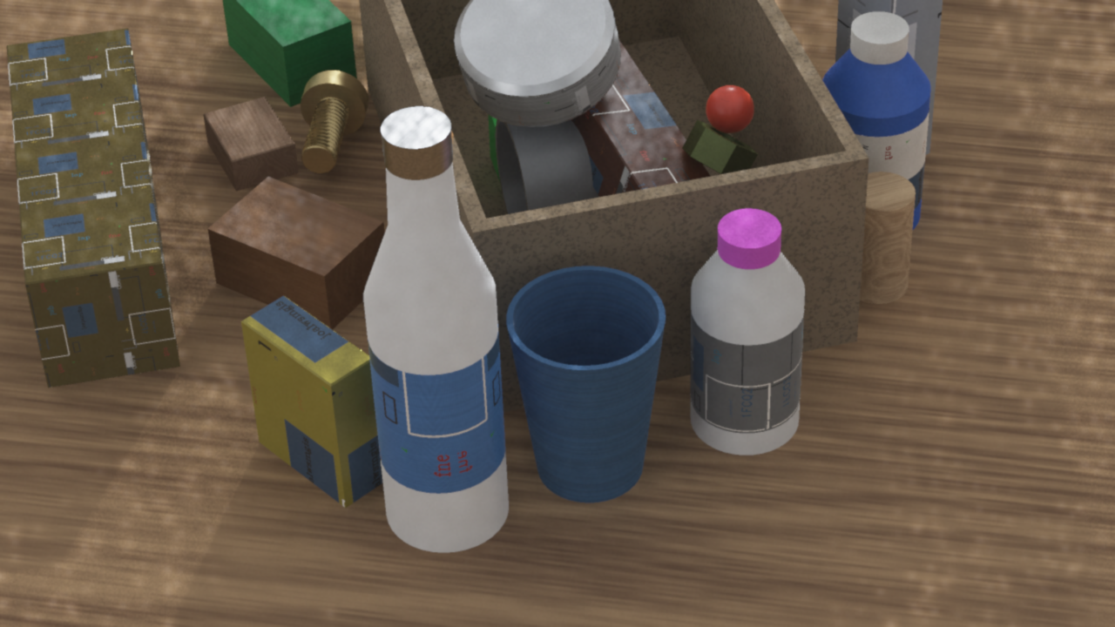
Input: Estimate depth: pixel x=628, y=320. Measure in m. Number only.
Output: 1.21
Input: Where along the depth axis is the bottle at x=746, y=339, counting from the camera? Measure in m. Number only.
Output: 1.19
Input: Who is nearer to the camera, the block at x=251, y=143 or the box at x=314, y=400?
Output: box
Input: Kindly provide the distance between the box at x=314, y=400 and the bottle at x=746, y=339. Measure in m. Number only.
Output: 0.21
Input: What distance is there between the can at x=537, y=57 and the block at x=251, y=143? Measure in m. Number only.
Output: 0.21
